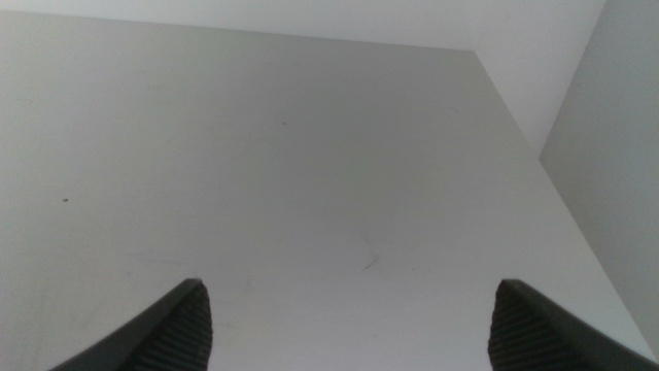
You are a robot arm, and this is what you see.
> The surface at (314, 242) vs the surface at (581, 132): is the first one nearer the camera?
Yep
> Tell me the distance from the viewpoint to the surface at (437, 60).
Approximately 23.4 inches
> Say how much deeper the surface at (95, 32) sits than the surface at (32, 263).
Approximately 10.9 inches
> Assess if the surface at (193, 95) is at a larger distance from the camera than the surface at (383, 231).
Yep
